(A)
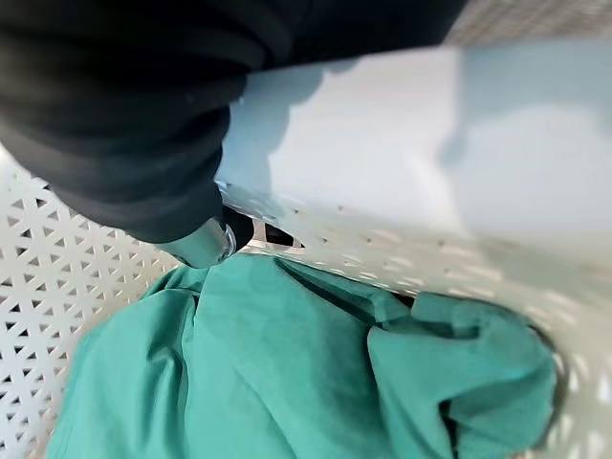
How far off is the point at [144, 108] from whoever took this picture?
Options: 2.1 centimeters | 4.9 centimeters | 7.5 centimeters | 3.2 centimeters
4.9 centimeters
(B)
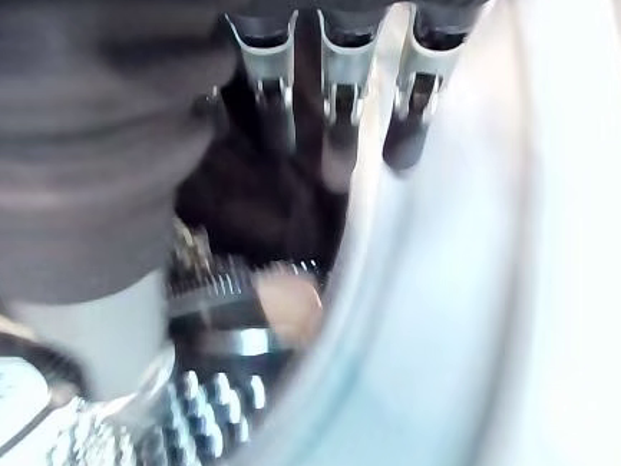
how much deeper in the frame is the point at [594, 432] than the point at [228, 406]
3.2 centimeters
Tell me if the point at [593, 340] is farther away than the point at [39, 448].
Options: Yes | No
Yes
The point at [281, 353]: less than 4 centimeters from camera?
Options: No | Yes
No
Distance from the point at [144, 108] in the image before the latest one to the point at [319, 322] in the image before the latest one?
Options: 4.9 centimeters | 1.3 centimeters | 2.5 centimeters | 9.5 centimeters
9.5 centimeters
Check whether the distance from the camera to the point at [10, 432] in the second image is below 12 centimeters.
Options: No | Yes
Yes
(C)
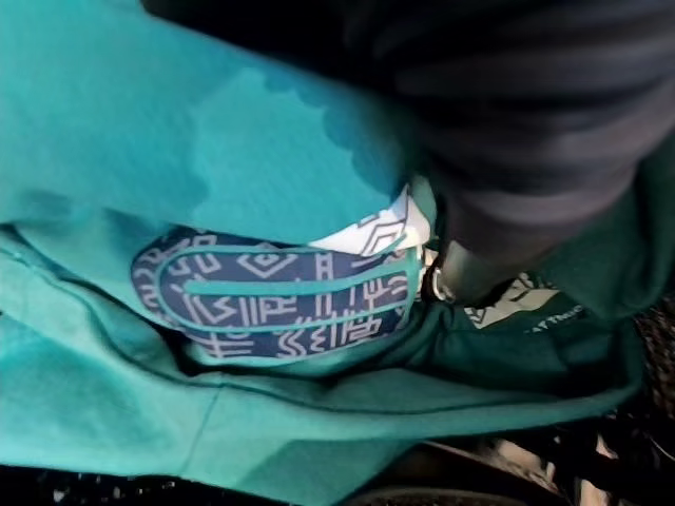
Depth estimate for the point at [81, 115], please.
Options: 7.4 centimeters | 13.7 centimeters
7.4 centimeters
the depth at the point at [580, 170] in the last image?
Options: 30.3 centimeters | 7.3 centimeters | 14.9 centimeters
7.3 centimeters
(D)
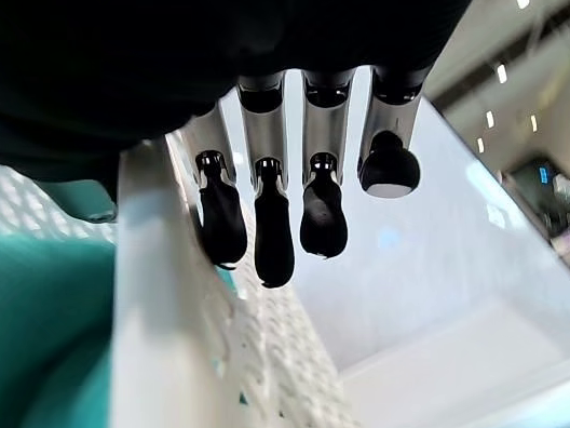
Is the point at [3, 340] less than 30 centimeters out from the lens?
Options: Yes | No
Yes
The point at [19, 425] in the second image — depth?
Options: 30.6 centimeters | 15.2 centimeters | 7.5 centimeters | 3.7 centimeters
7.5 centimeters
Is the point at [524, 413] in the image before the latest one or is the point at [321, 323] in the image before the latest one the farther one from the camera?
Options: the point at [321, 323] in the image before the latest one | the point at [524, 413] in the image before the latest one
the point at [524, 413] in the image before the latest one
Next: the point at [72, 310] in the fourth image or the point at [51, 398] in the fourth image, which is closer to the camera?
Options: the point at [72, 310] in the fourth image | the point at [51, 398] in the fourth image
the point at [51, 398] in the fourth image
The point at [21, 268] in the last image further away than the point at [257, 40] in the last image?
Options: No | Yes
Yes
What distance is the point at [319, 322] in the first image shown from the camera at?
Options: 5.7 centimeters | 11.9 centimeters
11.9 centimeters
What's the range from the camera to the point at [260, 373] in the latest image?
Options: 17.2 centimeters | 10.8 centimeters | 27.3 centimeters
10.8 centimeters
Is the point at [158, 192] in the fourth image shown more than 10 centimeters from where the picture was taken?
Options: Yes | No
No
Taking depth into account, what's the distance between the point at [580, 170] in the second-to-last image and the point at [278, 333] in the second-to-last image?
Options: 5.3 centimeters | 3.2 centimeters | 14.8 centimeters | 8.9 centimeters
8.9 centimeters
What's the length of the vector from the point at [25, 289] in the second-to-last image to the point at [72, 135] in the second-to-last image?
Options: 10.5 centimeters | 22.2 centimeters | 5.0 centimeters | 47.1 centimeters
5.0 centimeters
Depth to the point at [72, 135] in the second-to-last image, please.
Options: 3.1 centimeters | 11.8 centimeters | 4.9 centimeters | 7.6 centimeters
7.6 centimeters
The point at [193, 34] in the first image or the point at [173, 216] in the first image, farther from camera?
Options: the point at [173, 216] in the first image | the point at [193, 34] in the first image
the point at [173, 216] in the first image
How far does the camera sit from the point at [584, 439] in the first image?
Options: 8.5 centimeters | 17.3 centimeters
8.5 centimeters
